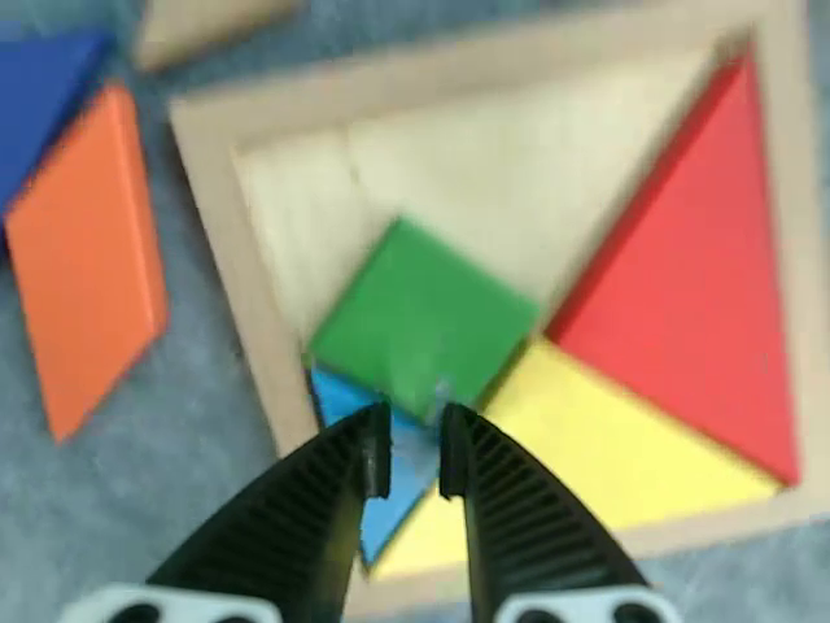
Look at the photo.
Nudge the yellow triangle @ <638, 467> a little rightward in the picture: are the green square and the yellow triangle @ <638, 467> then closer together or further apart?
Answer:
further apart
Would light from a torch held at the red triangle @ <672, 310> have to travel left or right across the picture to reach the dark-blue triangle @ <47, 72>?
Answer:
left
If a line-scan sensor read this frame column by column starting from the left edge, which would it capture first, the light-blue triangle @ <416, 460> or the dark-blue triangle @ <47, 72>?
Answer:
the dark-blue triangle
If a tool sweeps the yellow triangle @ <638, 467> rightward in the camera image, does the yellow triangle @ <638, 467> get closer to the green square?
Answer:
no
